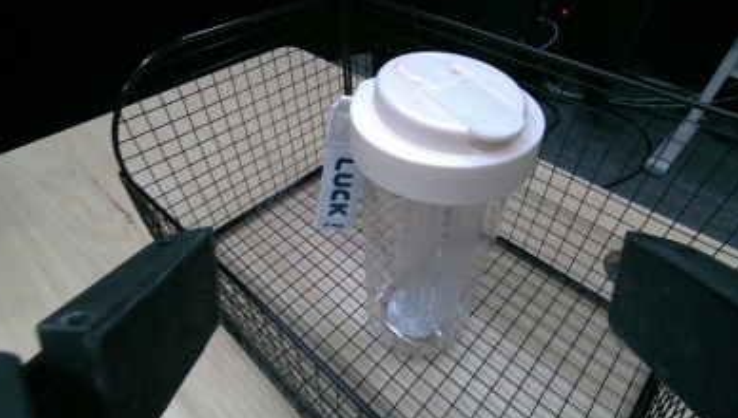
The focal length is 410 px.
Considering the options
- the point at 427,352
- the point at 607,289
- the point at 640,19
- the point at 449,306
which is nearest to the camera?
the point at 449,306

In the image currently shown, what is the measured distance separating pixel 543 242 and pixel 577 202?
88 mm

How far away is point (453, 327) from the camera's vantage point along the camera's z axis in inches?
10.10

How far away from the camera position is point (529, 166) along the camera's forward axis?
0.168 metres

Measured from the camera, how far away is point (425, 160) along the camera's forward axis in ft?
0.508

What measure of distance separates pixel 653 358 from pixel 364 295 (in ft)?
0.804

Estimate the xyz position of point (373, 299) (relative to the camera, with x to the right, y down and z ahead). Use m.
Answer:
(0.003, 0.055, 0.251)

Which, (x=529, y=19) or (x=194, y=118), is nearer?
(x=194, y=118)

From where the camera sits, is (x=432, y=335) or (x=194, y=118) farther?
(x=194, y=118)

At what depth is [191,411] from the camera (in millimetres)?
255

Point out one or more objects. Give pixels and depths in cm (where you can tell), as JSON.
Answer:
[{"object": "clear plastic bottle", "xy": [442, 219]}, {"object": "broad white lid", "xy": [449, 120], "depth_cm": 15.6}]

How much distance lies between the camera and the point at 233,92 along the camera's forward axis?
21.21 inches

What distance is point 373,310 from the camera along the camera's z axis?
0.261m

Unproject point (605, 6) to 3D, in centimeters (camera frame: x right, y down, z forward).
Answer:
(85.8, -73.4, 148.2)

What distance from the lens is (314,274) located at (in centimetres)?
32.8

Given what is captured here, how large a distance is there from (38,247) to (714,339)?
1.438ft

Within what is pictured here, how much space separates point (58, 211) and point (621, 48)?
1594mm

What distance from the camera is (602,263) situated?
0.335 meters
